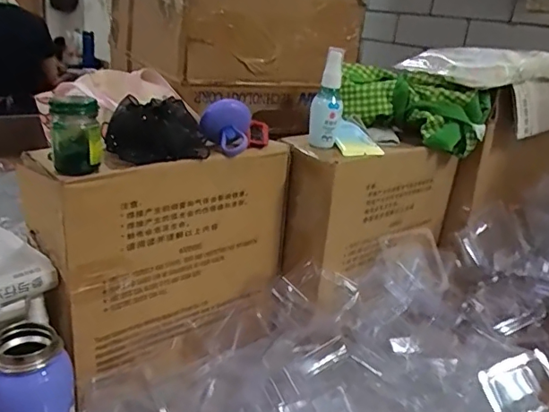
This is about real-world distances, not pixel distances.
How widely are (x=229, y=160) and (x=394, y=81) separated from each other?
291 millimetres

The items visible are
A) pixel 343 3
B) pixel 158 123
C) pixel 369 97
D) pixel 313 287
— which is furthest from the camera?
pixel 343 3

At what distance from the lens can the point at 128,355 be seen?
58.1 centimetres

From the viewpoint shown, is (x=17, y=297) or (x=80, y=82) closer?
(x=17, y=297)

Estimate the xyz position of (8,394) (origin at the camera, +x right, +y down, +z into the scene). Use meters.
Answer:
(-0.238, 0.169, 0.457)

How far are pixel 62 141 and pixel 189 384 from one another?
0.295 metres

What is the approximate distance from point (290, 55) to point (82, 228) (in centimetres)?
47.8

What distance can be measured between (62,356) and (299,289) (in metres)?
0.296

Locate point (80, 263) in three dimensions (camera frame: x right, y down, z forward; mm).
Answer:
(-192, 57, 505)

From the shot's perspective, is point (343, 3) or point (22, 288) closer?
point (22, 288)

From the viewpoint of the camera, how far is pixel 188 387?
0.571m

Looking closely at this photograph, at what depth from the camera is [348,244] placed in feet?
2.204

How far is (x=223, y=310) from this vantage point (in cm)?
65.6

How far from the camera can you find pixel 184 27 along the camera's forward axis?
745 mm

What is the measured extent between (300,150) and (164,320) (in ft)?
0.874

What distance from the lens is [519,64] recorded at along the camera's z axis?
2.269 feet

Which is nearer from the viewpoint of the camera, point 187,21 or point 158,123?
point 158,123

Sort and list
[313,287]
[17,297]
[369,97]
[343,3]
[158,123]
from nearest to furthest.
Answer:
[17,297], [158,123], [313,287], [369,97], [343,3]

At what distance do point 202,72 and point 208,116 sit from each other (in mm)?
227

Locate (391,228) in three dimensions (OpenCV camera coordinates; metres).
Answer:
(0.168, 0.033, 0.732)

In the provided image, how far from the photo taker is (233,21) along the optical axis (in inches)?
29.97

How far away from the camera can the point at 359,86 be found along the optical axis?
735 millimetres

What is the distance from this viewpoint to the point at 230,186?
0.595 meters
